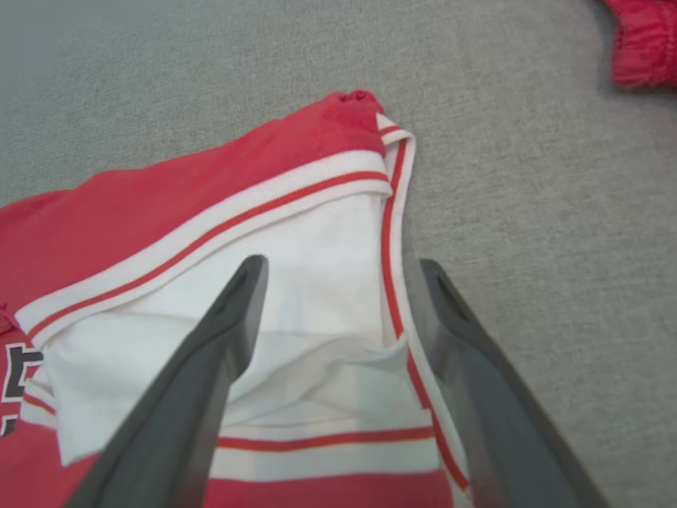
**How far does the surface at 100,23 lie from the point of view of this shot?**
Roughly 10.6 inches

**Could you check which is nearer to the camera, the surface at 371,319 or the surface at 200,210?**
The surface at 371,319

**depth of the surface at 74,133**
Roughly 8.8 inches

**How far is the surface at 544,139 located from the surface at 100,23?**
Roughly 12.3 inches

